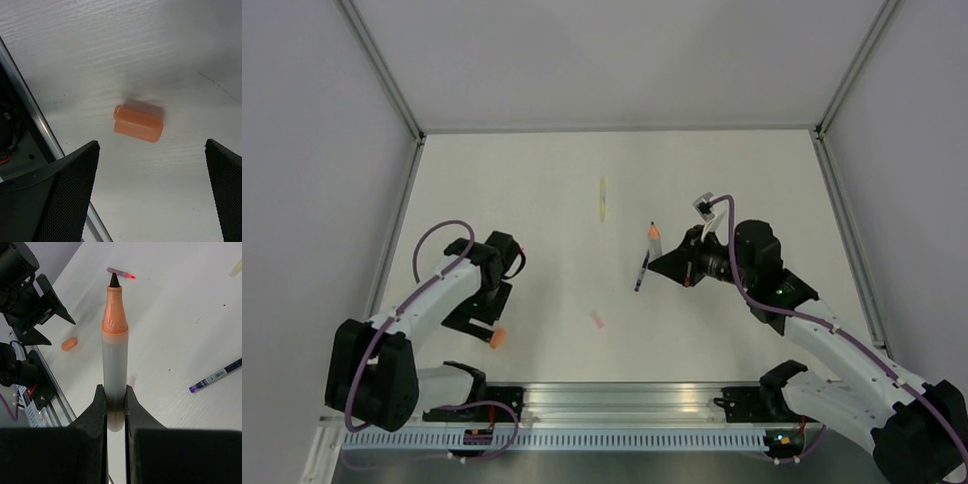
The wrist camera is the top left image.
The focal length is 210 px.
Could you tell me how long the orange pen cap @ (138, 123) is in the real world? 42 mm
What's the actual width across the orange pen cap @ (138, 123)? 22 mm
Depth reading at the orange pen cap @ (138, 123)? 175 mm
